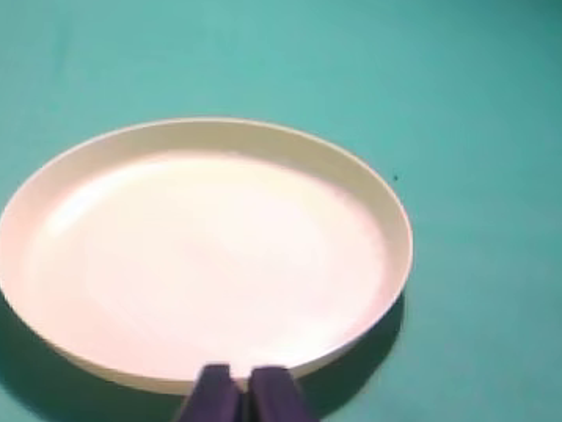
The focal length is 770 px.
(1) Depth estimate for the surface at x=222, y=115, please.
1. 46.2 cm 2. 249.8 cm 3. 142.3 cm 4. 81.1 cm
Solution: 1.
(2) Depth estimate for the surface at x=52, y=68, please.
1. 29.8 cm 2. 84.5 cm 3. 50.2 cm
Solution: 3.
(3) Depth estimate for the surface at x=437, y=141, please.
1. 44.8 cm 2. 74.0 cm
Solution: 1.
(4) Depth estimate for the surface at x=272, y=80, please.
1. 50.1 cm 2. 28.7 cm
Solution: 1.
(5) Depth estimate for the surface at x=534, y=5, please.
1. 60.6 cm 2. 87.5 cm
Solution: 1.
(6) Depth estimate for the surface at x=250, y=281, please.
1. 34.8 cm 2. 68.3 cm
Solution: 1.
